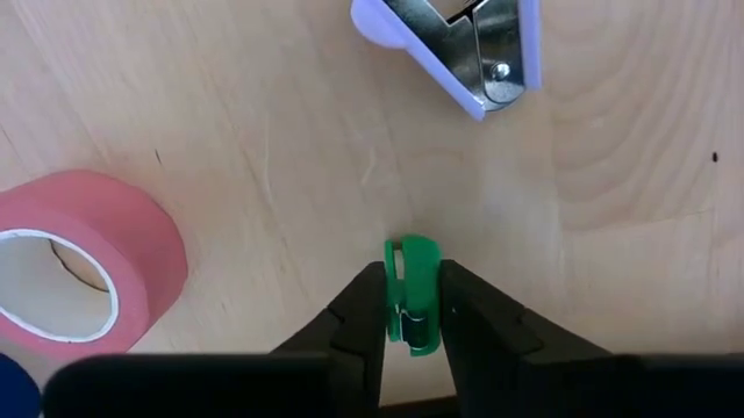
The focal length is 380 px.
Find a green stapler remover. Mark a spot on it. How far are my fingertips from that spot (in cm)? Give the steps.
Where the fingertips would meet: pixel (410, 275), depth: about 10.9 cm
Green stapler remover: pixel (409, 292), depth: about 9.9 cm
Ahead = object depth - fingertip depth = 9.9 - 10.9 = -1.0 cm
Right of the fingertips: about -0.1 cm
Down from the fingertips: about 0.3 cm
Distance = sqrt(ahead^2 + right^2 + down^2) = sqrt((-1.0)^2 + (-0.1)^2 + 0.3^2) = 1.0 cm
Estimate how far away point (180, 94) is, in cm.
11.6
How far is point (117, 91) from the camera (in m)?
0.12
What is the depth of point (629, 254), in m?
0.13
